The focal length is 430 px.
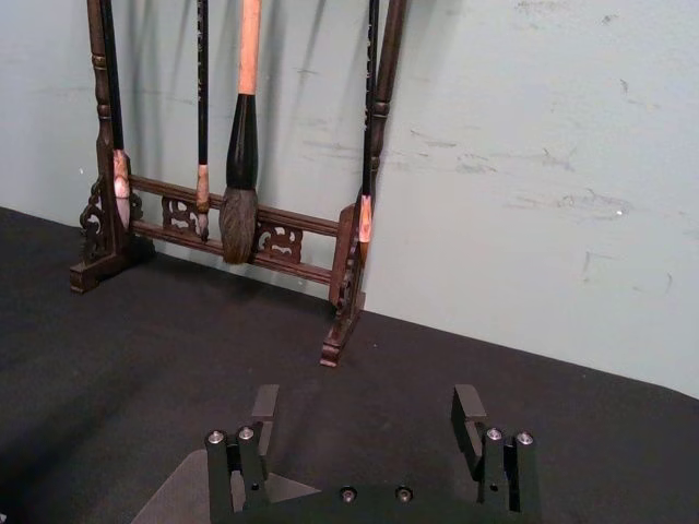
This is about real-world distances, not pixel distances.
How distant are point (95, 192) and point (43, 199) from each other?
20.0 cm

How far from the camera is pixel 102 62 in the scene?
0.355m

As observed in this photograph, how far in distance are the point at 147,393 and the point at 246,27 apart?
0.880 feet

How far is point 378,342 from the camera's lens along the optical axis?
392 mm

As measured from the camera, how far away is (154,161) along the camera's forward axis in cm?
45.9

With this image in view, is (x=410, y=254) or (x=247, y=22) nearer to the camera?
(x=247, y=22)

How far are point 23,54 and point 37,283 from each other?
0.847 feet

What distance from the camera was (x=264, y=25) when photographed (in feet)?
1.211

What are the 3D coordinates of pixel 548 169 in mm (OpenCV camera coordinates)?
(160, -73, 339)

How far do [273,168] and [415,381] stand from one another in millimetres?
237

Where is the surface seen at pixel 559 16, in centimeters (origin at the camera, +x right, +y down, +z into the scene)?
(15.0, -17.3, 29.9)

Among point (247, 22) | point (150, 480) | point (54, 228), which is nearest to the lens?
point (150, 480)

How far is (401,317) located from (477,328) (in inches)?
2.92

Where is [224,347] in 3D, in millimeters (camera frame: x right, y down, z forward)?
(-103, 72, 360)

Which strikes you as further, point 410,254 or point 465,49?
point 410,254

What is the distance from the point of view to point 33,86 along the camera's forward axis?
0.476 m

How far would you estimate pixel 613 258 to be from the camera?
0.348 metres

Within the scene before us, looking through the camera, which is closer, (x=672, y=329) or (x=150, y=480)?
(x=150, y=480)

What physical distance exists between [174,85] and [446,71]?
0.863ft

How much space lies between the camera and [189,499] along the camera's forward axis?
0.233 metres

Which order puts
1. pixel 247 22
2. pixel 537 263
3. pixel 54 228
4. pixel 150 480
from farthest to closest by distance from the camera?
pixel 54 228 > pixel 537 263 > pixel 247 22 > pixel 150 480

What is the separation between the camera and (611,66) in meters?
0.301

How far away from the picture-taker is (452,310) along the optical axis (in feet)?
1.351
